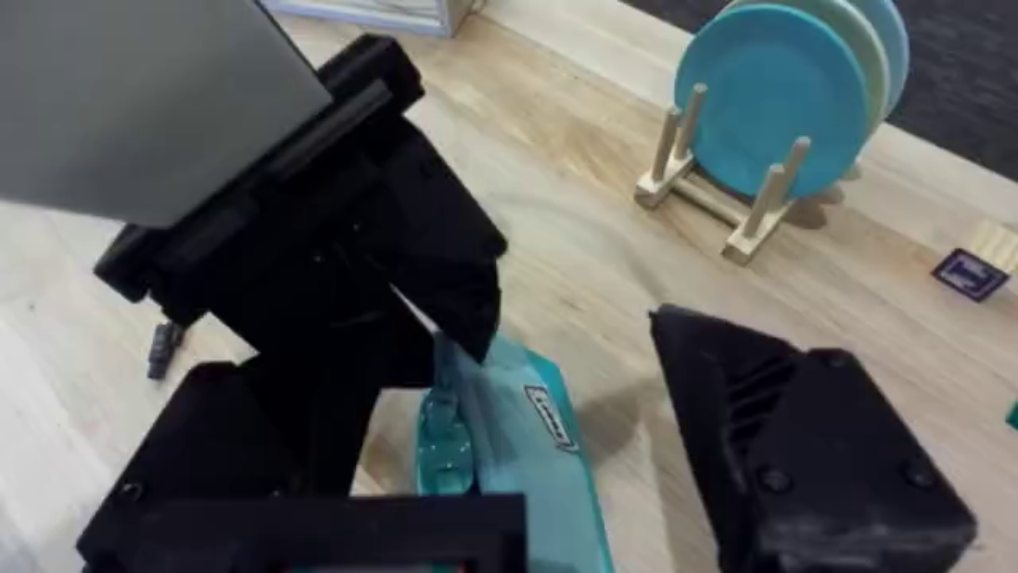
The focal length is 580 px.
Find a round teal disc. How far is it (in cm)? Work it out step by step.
Pixel: (772, 61)
Edges: (676, 101), (866, 101)
Size in pixels = 866 - 676 = 190 px
Physical size ~ 10.7 cm
Depth = focal length * physical size / size in pixels = 580 * 10.7 / 190 = 32.7 cm
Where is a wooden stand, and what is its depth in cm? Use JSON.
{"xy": [754, 220], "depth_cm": 33.6}
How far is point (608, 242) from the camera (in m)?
0.371
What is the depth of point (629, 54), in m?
0.466
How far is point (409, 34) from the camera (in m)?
0.495
